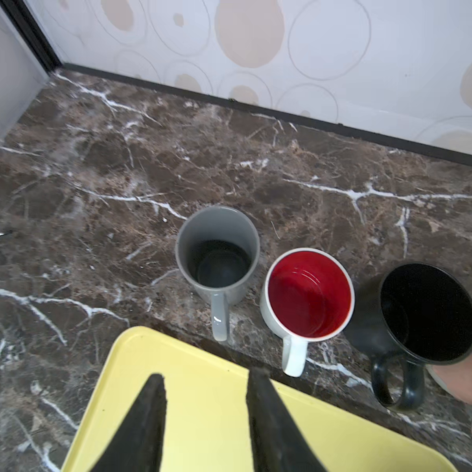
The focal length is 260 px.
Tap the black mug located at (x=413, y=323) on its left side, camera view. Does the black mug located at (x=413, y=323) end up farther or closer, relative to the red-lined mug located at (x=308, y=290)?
farther
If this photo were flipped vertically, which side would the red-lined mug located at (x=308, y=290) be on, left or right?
right
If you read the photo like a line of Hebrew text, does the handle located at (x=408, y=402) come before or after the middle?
before
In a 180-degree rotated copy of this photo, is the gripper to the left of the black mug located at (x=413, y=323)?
no
